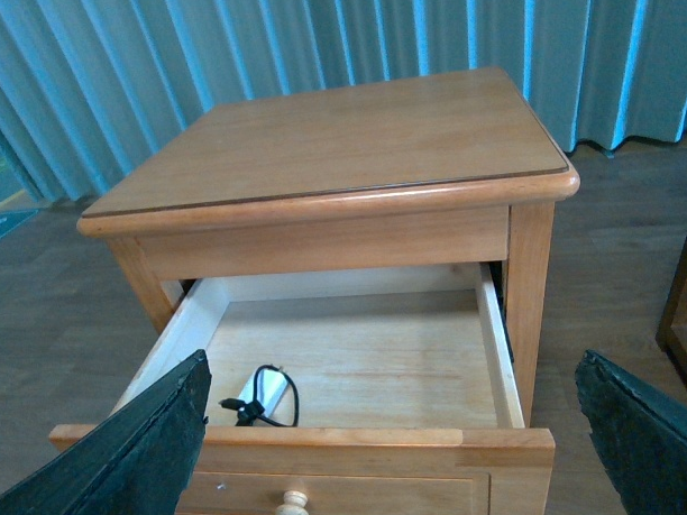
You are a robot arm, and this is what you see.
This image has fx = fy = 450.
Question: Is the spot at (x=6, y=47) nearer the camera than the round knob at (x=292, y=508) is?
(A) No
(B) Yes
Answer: A

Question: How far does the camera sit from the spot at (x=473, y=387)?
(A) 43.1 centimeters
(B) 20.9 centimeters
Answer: A

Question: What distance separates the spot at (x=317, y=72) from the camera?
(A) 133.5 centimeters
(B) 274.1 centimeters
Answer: A

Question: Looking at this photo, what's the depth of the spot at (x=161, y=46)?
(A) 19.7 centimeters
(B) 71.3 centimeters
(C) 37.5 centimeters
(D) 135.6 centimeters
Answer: D

